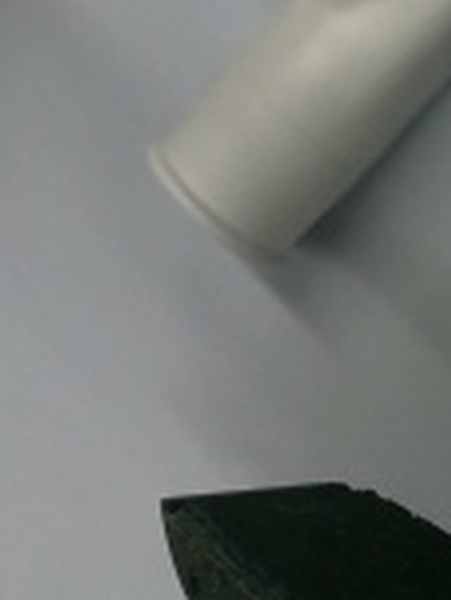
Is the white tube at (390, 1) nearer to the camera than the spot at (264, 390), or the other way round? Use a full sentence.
Of the two, the spot at (264, 390) and the white tube at (390, 1), the one nearest the camera is the white tube at (390, 1).
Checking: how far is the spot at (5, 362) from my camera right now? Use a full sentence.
By my estimate, the spot at (5, 362) is 16.3 cm from the camera.
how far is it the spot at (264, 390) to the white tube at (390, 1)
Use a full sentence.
In the real scene, the spot at (264, 390) and the white tube at (390, 1) are separated by 6.4 cm, point to point.
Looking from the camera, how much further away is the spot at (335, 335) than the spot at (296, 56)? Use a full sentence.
In this image, the spot at (335, 335) is behind the spot at (296, 56) by roughly 2.5 cm.
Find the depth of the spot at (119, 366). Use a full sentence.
The range from the camera to the spot at (119, 366) is 15.3 cm.
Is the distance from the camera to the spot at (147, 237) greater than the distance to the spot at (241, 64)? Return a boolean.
true
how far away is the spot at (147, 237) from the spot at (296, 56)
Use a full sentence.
A string stretched from the spot at (296, 56) to the spot at (147, 237) would measure 4.9 cm.
